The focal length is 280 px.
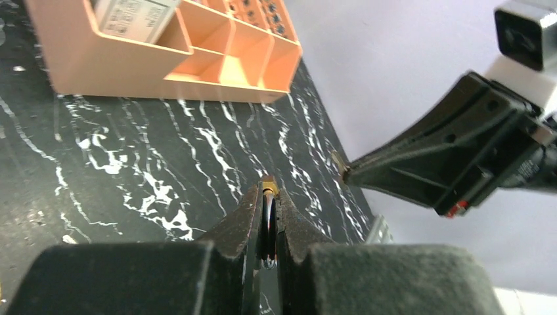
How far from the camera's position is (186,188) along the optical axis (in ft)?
1.020

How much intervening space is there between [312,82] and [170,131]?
0.450 m

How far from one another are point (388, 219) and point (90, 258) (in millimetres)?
783

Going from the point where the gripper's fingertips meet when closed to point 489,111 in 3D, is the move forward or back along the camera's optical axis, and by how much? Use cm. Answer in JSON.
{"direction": "forward", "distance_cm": 4.0}

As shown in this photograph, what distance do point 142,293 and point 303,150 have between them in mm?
515

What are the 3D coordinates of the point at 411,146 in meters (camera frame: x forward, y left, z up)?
(0.216, -0.105, 0.011)

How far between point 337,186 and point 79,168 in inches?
18.82

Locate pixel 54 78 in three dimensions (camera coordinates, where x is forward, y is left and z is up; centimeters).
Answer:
(23.5, 18.3, 6.9)

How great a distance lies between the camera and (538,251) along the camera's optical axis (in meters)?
0.591

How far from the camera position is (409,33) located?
59.3 cm

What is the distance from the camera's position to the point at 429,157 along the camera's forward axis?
0.712ft

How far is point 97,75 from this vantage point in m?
0.237

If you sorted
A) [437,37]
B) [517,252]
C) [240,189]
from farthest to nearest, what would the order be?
1. [517,252]
2. [437,37]
3. [240,189]

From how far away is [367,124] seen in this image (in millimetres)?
684

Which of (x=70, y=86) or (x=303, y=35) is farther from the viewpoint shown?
(x=303, y=35)

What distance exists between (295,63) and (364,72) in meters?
0.263

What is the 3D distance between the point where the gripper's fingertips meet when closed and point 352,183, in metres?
0.105

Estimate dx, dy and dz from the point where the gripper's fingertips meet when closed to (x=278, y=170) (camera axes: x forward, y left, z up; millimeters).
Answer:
(306, -10, 0)

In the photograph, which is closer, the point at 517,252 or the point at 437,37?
the point at 437,37

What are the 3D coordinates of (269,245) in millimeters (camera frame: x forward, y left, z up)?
(104, 1, -31)

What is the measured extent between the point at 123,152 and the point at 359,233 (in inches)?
19.94

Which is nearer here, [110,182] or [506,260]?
[110,182]

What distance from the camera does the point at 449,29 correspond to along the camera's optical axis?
56.0cm

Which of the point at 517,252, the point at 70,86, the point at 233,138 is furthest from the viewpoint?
the point at 517,252

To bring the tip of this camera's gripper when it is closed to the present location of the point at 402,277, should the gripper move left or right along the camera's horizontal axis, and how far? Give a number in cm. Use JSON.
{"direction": "right", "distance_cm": 1.7}

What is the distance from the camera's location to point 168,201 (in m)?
0.290

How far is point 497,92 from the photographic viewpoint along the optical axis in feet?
0.623
